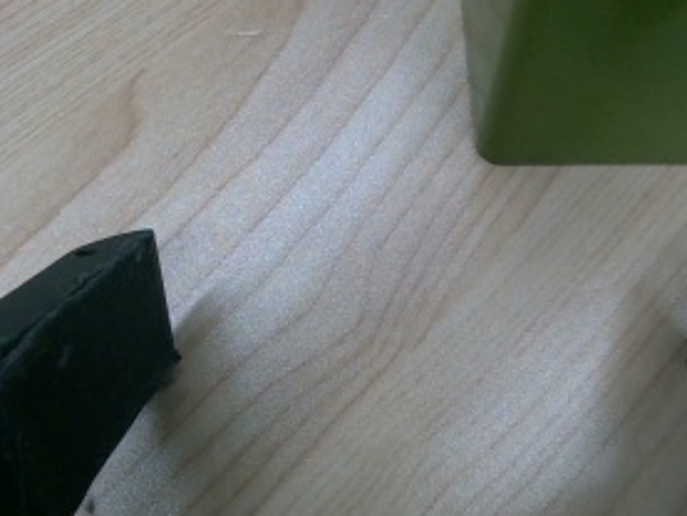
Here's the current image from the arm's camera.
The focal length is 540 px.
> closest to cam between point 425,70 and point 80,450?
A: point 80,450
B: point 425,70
A
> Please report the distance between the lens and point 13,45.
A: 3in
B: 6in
B
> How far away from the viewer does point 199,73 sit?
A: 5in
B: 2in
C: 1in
A
